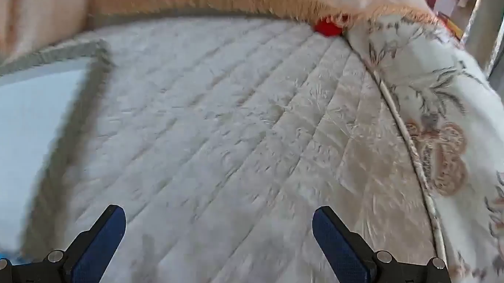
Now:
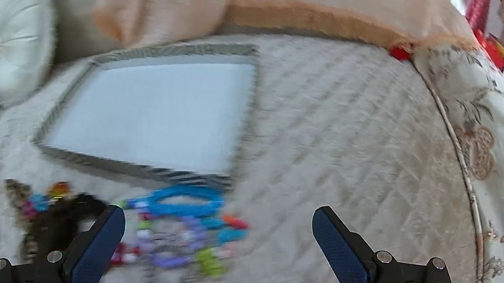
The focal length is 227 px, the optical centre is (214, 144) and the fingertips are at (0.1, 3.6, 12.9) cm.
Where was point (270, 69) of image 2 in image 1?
[125, 69]
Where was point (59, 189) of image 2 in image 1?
out of view
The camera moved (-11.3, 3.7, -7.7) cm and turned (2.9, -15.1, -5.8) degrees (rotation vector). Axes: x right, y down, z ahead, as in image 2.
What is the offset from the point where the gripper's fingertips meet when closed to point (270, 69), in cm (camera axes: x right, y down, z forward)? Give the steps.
Same point in image 1: (125, 69)
Lens distortion: too large to triangulate
Depth ≈ 33.3 cm
Right of the camera ≈ 8.7 cm
Down from the camera ≈ -11.7 cm
From the fingertips = (right, down, depth) - fingertips = (8.7, -11.7, 33.3) - (0.1, 3.6, 12.9) = (8.6, -15.3, 20.4) cm
Between the fingers? no
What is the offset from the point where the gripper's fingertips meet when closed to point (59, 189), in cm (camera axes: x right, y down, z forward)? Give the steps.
Same point in image 1: out of view, so can't triangulate
Depth ≈ 24.5 cm
Right of the camera ≈ -20.6 cm
Down from the camera ≈ 5.9 cm
From the fingertips = (right, down, depth) - fingertips = (-20.6, 5.9, 24.5) - (0.1, 3.6, 12.9) = (-20.7, 2.3, 11.6) cm
Between the fingers? no
